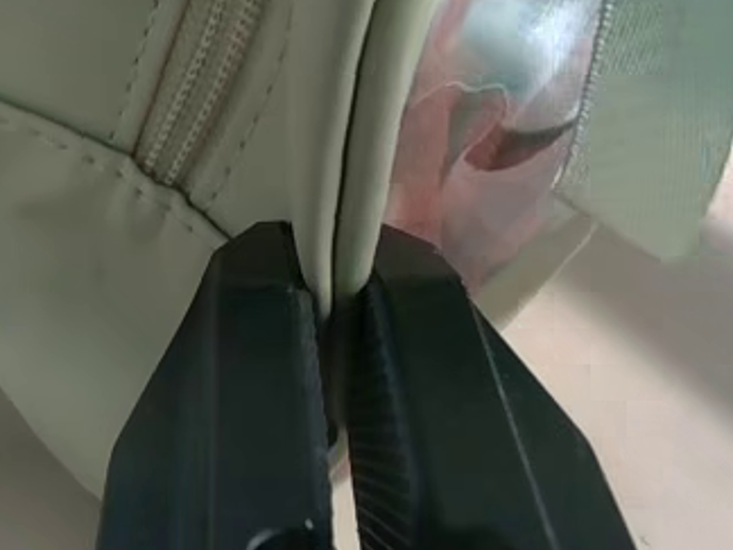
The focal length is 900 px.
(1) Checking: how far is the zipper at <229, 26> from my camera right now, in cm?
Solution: around 9.7 cm
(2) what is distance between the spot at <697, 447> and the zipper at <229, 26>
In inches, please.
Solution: around 6.1 in
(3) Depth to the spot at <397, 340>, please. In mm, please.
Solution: around 73 mm
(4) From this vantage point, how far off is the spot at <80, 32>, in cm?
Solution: around 10.7 cm
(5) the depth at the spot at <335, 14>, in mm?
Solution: around 75 mm
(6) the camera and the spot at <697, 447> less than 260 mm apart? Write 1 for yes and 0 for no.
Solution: 1
